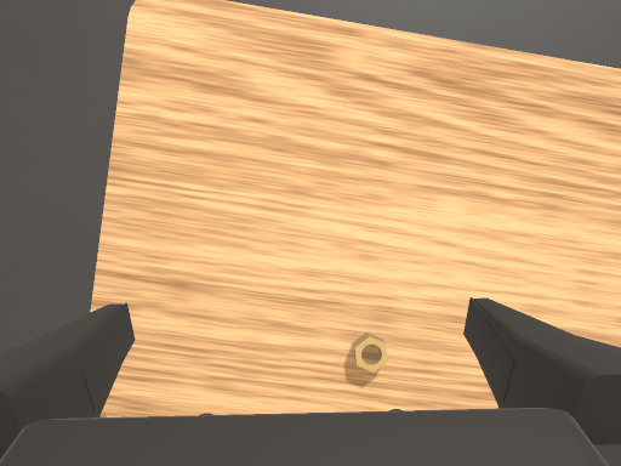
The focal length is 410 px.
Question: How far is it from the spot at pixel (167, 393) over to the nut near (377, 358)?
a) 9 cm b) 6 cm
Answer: a) 9 cm

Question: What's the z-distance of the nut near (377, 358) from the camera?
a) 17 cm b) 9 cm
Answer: a) 17 cm

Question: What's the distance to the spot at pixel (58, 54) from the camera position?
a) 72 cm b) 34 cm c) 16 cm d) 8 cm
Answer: c) 16 cm

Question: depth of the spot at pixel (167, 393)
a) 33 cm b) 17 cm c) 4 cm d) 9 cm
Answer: b) 17 cm

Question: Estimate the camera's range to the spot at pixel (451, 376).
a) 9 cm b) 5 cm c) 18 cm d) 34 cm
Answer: c) 18 cm

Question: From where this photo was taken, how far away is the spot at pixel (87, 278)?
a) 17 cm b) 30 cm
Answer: a) 17 cm

